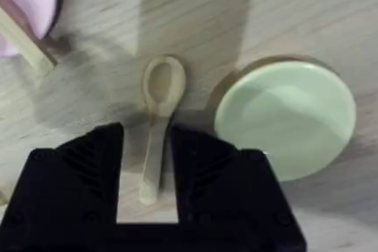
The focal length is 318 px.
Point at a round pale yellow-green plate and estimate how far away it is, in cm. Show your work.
Location: (286, 115)
Edges: (234, 74), (342, 151)
Span in pixels = sqrt((342 - 234)^2 + (151 - 74)^2) = 133 px
True span ≈ 8.1 cm
Depth = focal length * true span / span in pixels = 318 * 8.1 / 133 = 19.4 cm
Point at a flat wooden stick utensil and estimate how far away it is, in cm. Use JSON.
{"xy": [2, 13], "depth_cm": 17.2}
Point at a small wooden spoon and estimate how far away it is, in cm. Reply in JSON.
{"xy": [158, 124], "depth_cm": 20.7}
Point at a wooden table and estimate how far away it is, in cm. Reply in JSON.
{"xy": [349, 11], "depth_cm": 16.9}
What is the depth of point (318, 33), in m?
0.17
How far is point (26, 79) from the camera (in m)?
0.20
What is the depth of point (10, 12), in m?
0.17
